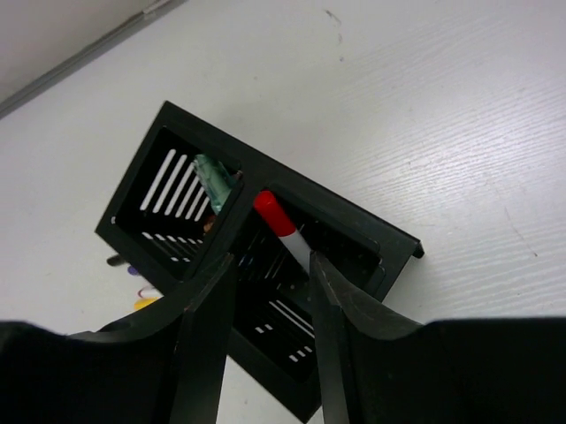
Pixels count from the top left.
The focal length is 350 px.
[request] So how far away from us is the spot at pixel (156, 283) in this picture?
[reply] 21.6 cm
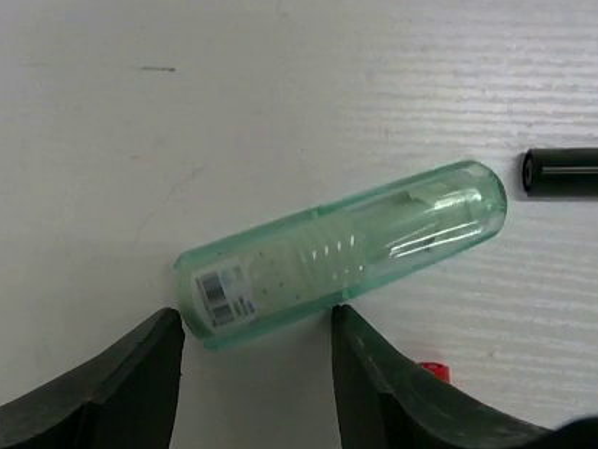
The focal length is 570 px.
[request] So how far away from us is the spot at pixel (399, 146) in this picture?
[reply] 15.3 cm
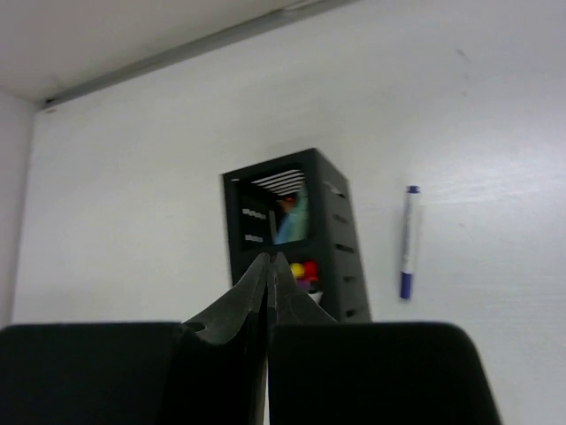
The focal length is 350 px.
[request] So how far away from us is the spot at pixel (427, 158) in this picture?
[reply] 40.8 cm
